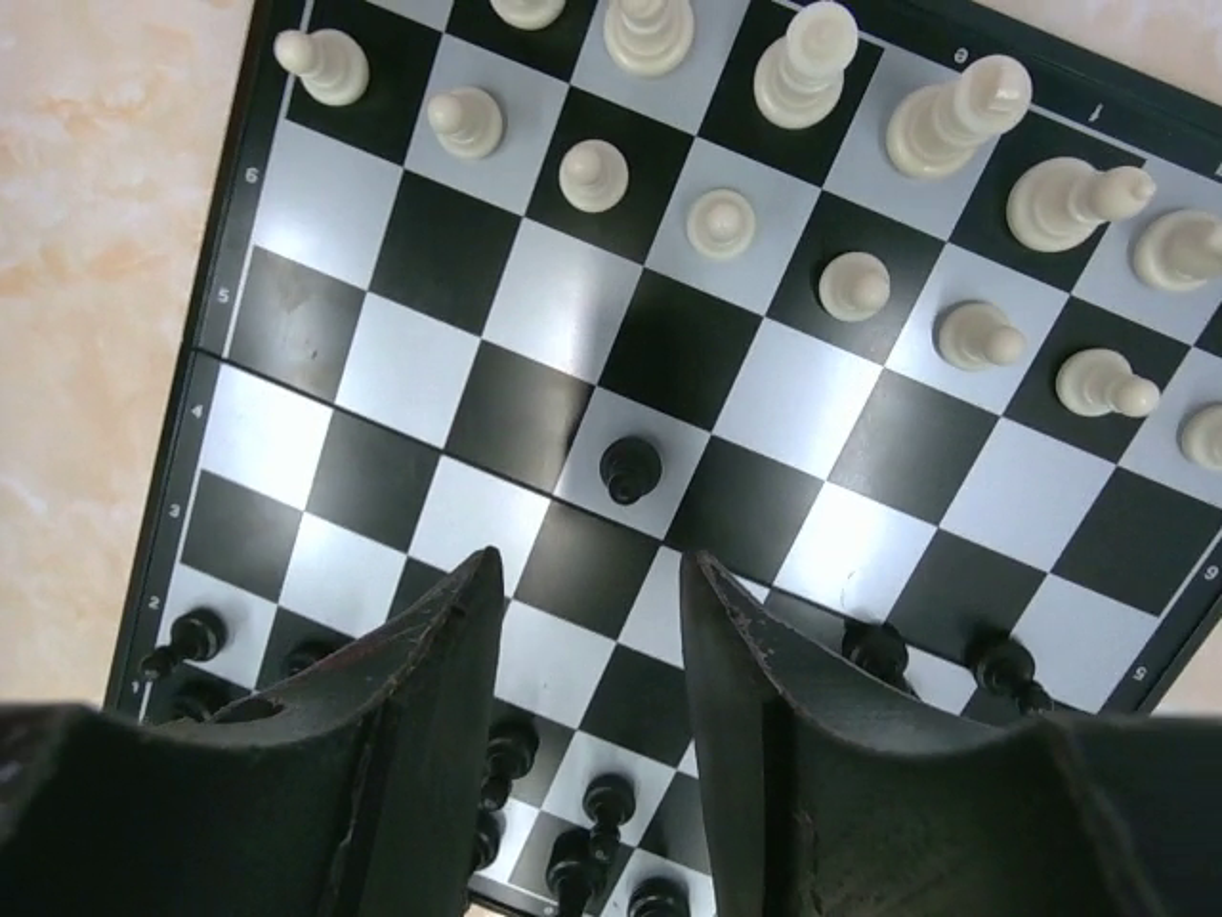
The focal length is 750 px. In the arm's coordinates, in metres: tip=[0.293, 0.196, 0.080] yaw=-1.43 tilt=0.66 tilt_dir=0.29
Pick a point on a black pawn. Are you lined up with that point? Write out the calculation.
Black pawn: at (631, 469)
Going straight down, the gripper lands at: (616, 500)
Gap right in the picture ≈ 0.005 m
Gap up in the picture ≈ 0.011 m
Picture right, in the arm's axes = (cos(yaw), sin(yaw)) = (cos(-1.43), sin(-1.43)) = (0.140, -0.990)
Picture up, in the arm's axes = (-sin(yaw), cos(yaw)) = (0.990, 0.140)
Move = gap right × picture right + gap up × picture up = 0.005 × (0.140, -0.990) + 0.011 × (0.990, 0.140) = (0.012, -0.003) m
Target = tip + move = (0.293, 0.196) + (0.012, -0.003) = (0.305, 0.193) m
Length of the move = √(0.012² + (-0.003)²) = 0.012 m
Lined up (within 0.02 m)? 0.012 < 0.02, so yes
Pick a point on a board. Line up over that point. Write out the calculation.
Board: at (422, 344)
Going straight down, the gripper lands at: (616, 500)
Gap right in the picture ≈ -0.050 m
Gap up in the picture ≈ 0.039 m
Picture right, in the arm's axes = (cos(yaw), sin(yaw)) = (cos(-1.43), sin(-1.43)) = (0.140, -0.990)
Picture up, in the arm's axes = (-sin(yaw), cos(yaw)) = (0.990, 0.140)
Move = gap right × picture right + gap up × picture up = -0.050 × (0.140, -0.990) + 0.039 × (0.990, 0.140) = (0.032, 0.055) m
Target = tip + move = (0.293, 0.196) + (0.032, 0.055) = (0.325, 0.251) m
Length of the move = √(0.032² + 0.055²) = 0.064 m
Lined up before the move (within 0.02 m)? 0.064 ≥ 0.02, so no
